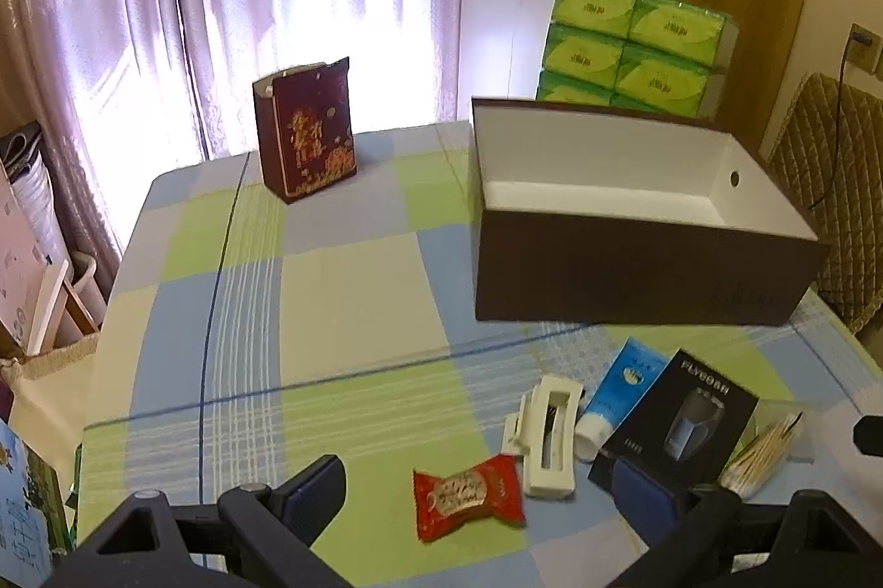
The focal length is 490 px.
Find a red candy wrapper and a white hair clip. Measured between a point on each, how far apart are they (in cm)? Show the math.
Red candy wrapper: pixel (468, 498), depth ~ 28.4 cm
White hair clip: pixel (549, 439), depth ~ 30.9 cm
Gap in the image plane ~ 6.0 cm
Depth gap = 30.9 - 28.4 = 2.5 cm
Straight-line distance = sqrt(gap in the image plane**2 + depth gap**2) = sqrt(6.0**2 + 2.5**2) = 6.5 cm
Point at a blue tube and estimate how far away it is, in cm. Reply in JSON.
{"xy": [621, 394], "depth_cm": 35.0}
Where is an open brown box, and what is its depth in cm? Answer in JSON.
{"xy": [634, 234], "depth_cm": 33.9}
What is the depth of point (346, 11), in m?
1.026
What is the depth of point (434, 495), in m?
0.290
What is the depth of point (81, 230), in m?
1.026
